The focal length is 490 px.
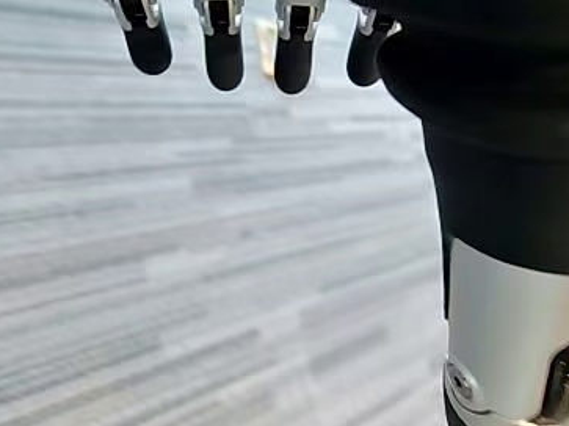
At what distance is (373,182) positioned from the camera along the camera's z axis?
3.414 ft

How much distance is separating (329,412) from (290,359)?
123mm

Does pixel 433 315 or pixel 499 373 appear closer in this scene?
pixel 499 373

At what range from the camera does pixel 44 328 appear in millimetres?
578

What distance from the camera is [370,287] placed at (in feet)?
3.210

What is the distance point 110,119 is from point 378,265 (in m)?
0.599

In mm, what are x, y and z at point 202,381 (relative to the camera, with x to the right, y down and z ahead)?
(-116, 238, 709)

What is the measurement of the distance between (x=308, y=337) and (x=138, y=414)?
0.315 metres

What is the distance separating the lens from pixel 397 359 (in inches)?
39.24

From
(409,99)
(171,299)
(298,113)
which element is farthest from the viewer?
(298,113)

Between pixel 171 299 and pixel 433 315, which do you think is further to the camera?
pixel 433 315

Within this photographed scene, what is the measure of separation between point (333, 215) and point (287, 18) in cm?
79.8

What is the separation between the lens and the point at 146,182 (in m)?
0.693

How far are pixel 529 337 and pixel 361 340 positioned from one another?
90.5 cm

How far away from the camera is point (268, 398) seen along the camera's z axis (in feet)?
2.560

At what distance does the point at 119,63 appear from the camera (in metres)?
0.690

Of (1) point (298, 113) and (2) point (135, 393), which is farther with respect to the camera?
(1) point (298, 113)

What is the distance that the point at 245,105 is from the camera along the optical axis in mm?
840

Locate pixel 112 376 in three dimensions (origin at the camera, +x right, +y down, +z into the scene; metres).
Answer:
(-0.217, 0.205, 0.623)

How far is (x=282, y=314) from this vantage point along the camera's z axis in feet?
2.701

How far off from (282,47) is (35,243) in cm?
52.5

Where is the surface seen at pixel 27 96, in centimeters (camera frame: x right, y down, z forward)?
(-32.8, -14.9, 60.0)

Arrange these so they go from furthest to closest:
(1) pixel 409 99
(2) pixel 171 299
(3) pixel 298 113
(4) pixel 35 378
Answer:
(3) pixel 298 113 → (2) pixel 171 299 → (4) pixel 35 378 → (1) pixel 409 99
